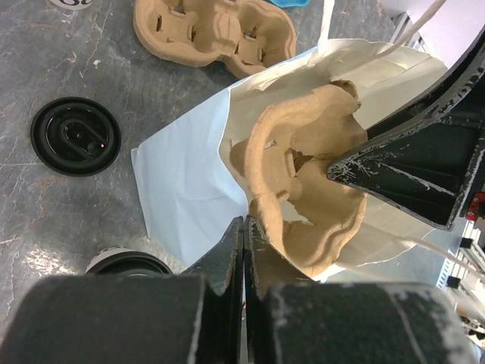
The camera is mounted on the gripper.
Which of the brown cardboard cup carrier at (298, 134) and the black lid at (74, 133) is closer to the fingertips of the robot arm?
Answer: That's the brown cardboard cup carrier.
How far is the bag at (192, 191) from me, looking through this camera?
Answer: Roughly 7.2 inches.
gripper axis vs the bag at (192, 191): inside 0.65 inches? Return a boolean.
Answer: false
